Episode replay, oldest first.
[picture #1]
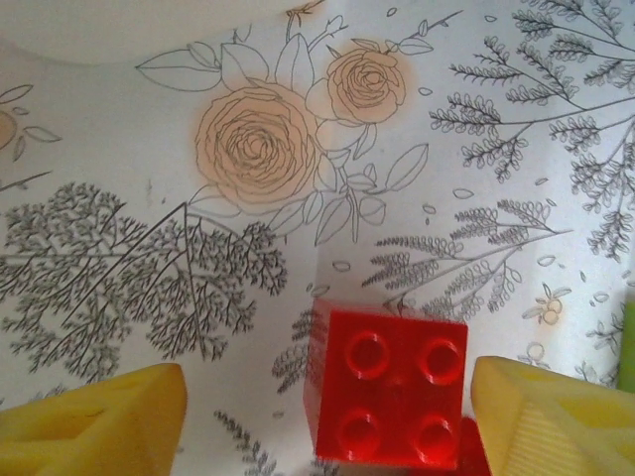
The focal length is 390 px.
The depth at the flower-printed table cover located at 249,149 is 4.8 inches.
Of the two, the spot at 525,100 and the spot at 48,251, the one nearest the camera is the spot at 48,251.
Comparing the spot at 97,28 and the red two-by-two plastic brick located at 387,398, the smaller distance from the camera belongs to the red two-by-two plastic brick located at 387,398.
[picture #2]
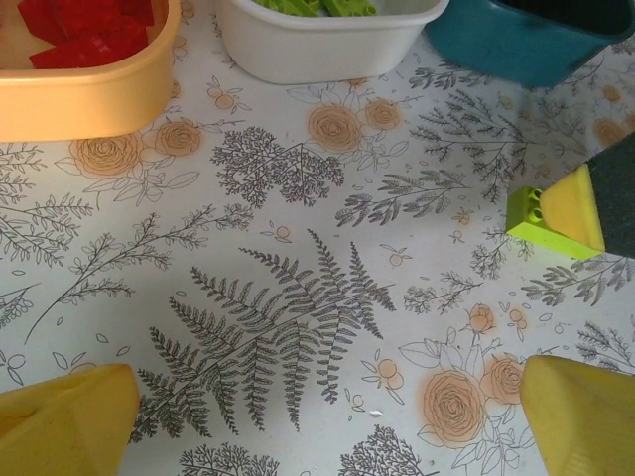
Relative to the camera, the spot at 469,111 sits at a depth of 12.4 inches.
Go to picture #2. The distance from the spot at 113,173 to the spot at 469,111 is 10.5 inches.
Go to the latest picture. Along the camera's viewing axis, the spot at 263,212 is 9.4 inches out.
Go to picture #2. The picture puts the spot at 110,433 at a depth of 3.3 inches.
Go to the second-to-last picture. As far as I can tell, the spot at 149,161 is 4.7 inches from the camera.
